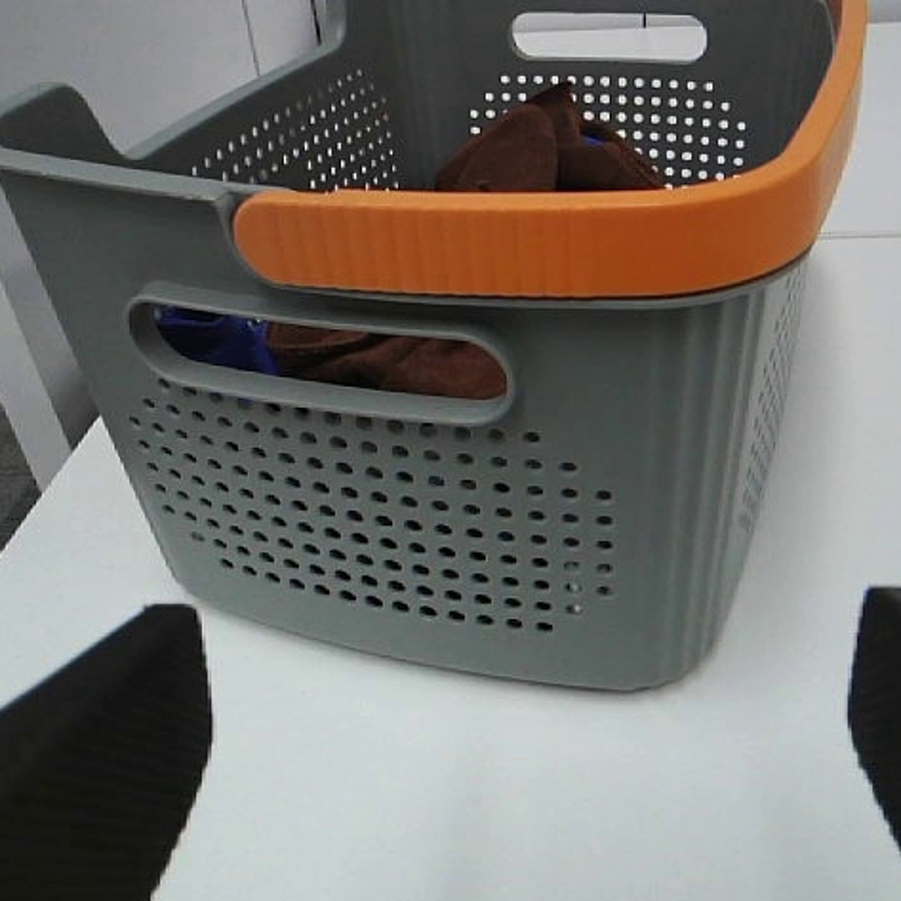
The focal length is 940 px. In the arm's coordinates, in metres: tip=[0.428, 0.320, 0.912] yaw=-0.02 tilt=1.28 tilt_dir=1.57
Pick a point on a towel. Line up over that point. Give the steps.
Towel: pixel (528, 155)
Spot straight below the gripper: below the picture
Offset right in the picture ≈ 0.003 m
Offset up in the picture ≈ 0.422 m
Picture right, in the arm's axes = (cos(yaw), sin(yaw)) = (cos(-0.02), sin(-0.02)) = (1.000, -0.020)
Picture up, in the arm's axes = (-sin(yaw), cos(yaw)) = (0.020, 1.000)
Move = offset right × picture right + offset up × picture up = 0.003 × (1.000, -0.020) + 0.422 × (0.020, 1.000) = (0.011, 0.422) m
Goal = tip + move = (0.428, 0.320) + (0.011, 0.422) = (0.439, 0.742) m
Length of the move = √(0.011² + 0.422²) = 0.422 m
Lined up to begin with (within 0.02 m)? 0.422 ≥ 0.02, so no
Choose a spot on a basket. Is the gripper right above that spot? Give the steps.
Basket: pixel (492, 517)
Spot straight below the gripper: below the picture
Offset right in the picture ≈ -0.013 m
Offset up in the picture ≈ 0.136 m
Picture right, in the arm's axes = (cos(yaw), sin(yaw)) = (cos(-0.02), sin(-0.02)) = (1.000, -0.020)
Picture up, in the arm's axes = (-sin(yaw), cos(yaw)) = (0.020, 1.000)
Move = offset right × picture right + offset up × picture up = -0.013 × (1.000, -0.020) + 0.136 × (0.020, 1.000) = (-0.010, 0.136) m
Goal = tip + move = (0.428, 0.320) + (-0.010, 0.136) = (0.418, 0.456) m
Length of the move = √((-0.010)² + 0.136²) = 0.136 m
Lined up (within 0.02 m)? 0.136 ≥ 0.02, so no
